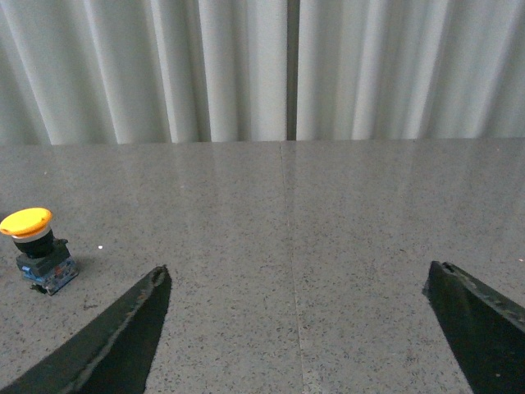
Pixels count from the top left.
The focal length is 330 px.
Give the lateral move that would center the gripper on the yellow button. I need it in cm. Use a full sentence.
Seen from the wrist camera, the yellow button is offset from the fingertips by 21.1cm to the left.
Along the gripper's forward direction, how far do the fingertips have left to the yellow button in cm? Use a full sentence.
The approach-axis offset between the TCP and the yellow button is 15.5cm.
